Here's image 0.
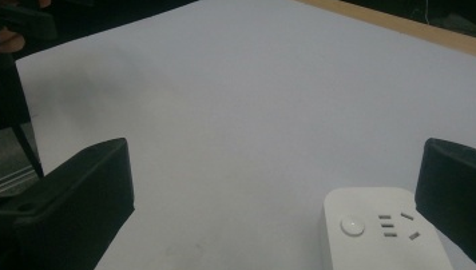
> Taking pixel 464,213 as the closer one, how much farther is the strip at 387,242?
10.4 cm.
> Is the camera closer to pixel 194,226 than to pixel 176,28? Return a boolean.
True
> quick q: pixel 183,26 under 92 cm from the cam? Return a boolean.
True
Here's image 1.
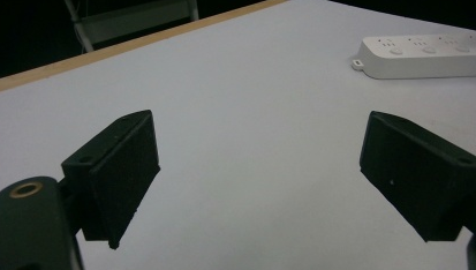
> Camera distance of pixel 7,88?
37.4 cm.
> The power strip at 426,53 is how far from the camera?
31.7 cm.
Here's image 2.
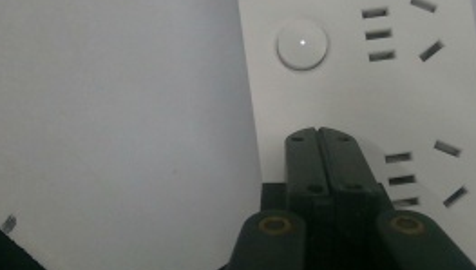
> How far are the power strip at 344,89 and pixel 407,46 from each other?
2.2 cm.
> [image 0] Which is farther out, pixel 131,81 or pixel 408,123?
Pixel 131,81.
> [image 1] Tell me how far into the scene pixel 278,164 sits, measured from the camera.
23.4 cm.
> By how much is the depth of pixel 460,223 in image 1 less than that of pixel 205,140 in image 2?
7.5 cm.
